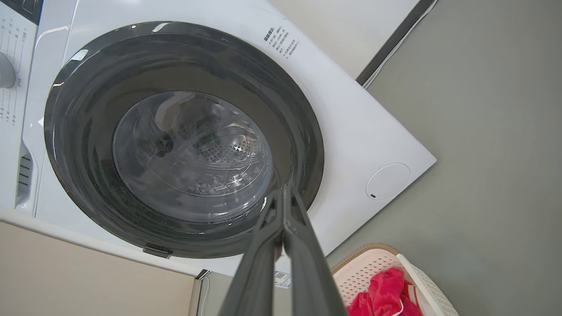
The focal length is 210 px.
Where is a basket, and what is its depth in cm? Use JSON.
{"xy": [375, 257], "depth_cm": 41.4}
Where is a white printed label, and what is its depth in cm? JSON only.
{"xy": [283, 42], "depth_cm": 31.9}
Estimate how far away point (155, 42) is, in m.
0.279
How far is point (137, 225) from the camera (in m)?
0.449
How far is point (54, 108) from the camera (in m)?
0.297
